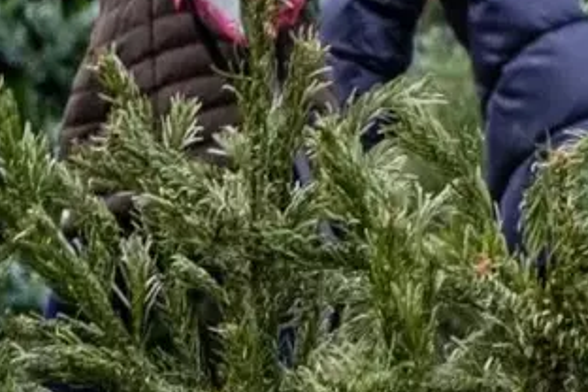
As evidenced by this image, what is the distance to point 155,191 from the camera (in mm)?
4175

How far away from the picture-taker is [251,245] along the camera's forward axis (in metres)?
4.19

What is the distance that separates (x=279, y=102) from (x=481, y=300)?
45cm

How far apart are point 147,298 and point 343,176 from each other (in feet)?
1.25

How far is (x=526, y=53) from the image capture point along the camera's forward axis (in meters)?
7.91

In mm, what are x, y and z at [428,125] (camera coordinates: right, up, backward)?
(109, 57, -4109)

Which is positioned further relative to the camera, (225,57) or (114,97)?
(225,57)

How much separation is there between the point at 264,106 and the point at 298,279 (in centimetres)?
16

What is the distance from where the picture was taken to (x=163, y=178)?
4.16m

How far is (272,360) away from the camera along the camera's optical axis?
417cm

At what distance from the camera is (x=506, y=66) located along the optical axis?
800 cm

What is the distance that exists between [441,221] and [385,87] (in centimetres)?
20

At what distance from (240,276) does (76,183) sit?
16cm

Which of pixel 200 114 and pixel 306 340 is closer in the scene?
pixel 306 340

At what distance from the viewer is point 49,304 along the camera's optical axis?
7.20 meters

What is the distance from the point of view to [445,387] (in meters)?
3.91

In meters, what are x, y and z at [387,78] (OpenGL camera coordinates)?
(0.15, 0.19, -8.22)

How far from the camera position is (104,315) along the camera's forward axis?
164 inches

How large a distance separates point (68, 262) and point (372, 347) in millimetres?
314

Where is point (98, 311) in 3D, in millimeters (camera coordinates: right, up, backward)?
(-159, -94, -4159)
